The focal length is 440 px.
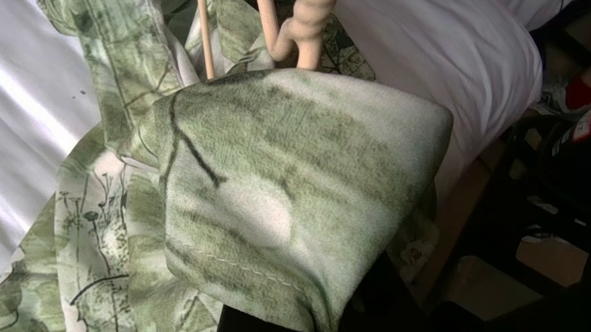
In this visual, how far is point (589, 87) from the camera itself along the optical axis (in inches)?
52.07

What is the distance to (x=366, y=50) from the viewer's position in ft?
1.50

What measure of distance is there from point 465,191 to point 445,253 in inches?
4.07

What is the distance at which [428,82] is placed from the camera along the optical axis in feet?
1.56

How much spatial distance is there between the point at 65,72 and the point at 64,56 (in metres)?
0.01

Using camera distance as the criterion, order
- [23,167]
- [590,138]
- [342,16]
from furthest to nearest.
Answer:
[342,16] → [590,138] → [23,167]

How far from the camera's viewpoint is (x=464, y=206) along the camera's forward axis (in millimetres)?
469

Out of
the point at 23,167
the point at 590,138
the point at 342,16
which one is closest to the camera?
the point at 23,167

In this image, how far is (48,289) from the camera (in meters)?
0.25

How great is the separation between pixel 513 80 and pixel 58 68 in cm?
50.2

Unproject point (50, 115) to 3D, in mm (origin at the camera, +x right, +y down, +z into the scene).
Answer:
(-186, -39, 316)

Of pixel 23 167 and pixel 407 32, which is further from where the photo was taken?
pixel 407 32

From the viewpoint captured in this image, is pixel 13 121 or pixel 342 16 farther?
pixel 342 16

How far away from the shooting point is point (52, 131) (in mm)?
313

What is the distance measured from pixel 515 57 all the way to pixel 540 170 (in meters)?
0.18

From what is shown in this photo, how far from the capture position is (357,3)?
481 millimetres

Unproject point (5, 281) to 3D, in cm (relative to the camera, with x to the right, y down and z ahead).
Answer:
(-18.1, 7.1, 24.9)

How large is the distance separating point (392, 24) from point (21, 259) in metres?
0.41

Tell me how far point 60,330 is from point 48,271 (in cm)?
3.7

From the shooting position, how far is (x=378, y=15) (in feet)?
1.59

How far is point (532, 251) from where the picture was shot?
1.350ft

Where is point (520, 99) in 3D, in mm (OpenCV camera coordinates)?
(282, -82, 581)
